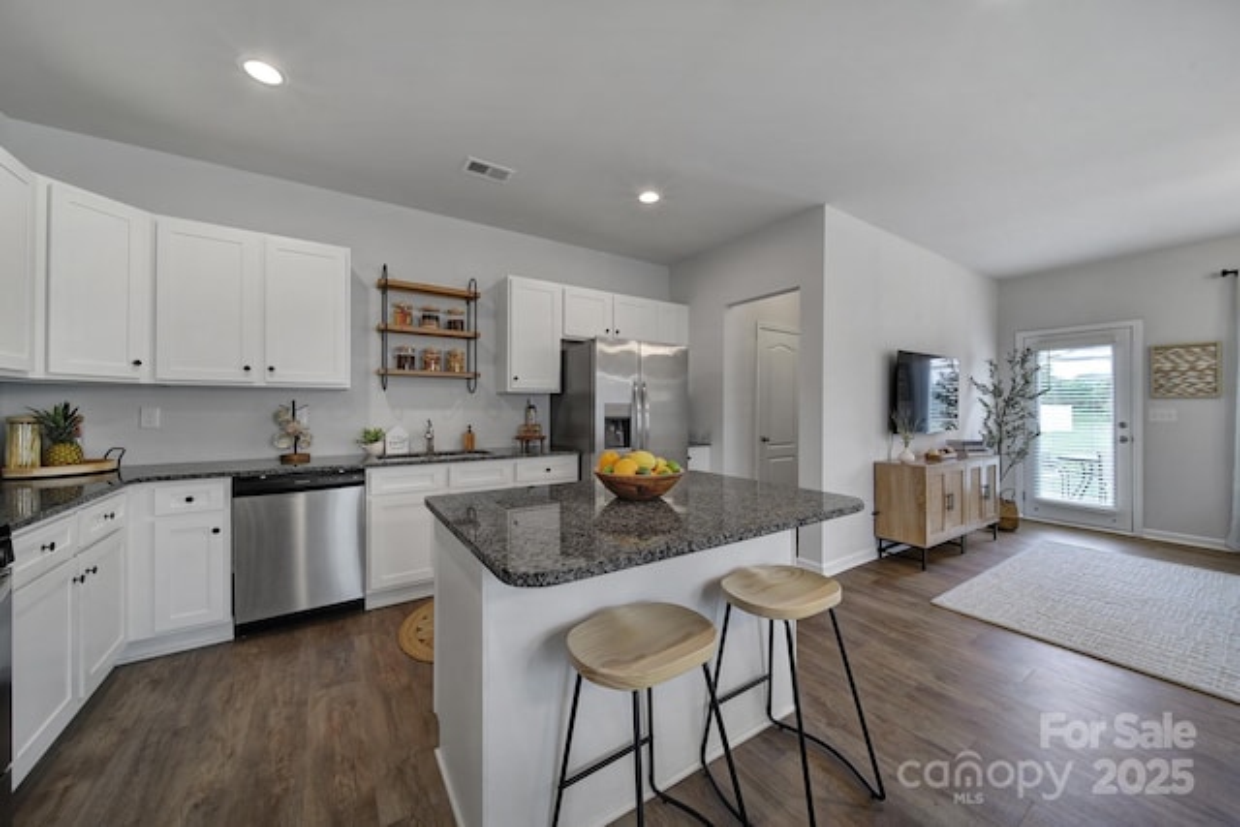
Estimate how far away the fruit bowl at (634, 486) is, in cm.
160.2
